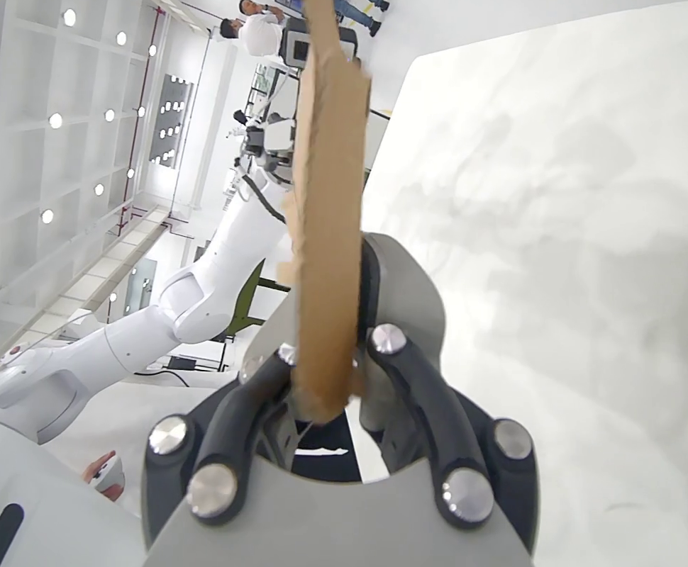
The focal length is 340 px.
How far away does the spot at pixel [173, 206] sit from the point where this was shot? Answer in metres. 5.72 m
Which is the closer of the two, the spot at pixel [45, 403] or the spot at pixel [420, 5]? the spot at pixel [45, 403]
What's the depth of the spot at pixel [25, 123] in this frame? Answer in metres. 3.74 m
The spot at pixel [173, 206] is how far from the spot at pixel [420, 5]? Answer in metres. 5.03 m
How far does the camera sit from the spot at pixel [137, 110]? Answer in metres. 5.42 m
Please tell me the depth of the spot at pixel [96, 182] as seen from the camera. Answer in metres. 5.41 m
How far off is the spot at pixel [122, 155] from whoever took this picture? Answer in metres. 5.58 m
